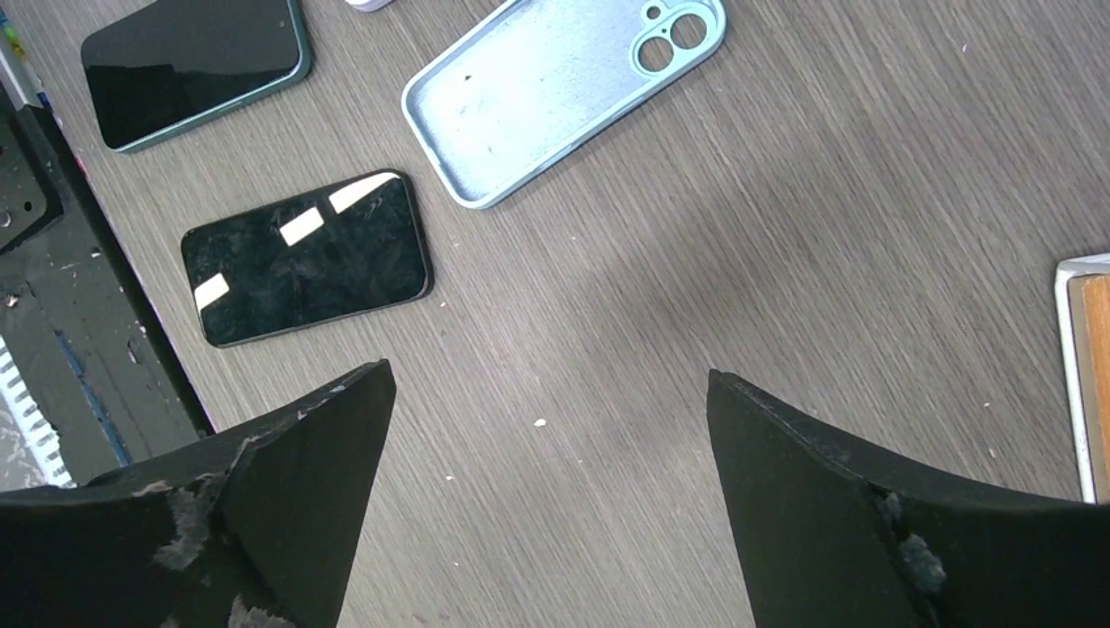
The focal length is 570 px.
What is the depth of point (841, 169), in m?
0.252
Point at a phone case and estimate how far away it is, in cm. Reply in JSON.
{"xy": [541, 77], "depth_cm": 27.6}
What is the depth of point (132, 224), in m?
0.343
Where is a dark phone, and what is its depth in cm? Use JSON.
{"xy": [194, 55], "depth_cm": 31.4}
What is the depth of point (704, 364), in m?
0.274
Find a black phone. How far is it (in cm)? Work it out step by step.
Location: (313, 261)
Edge pixels: (290, 197), (323, 321)
Size in the image = √((323 - 290)² + (321 - 197)²) = 128 px
Actual size ≈ 7.0 cm
Distance = focal length × actual size / size in the image = 570 × 7.0 / 128 = 31.2 cm
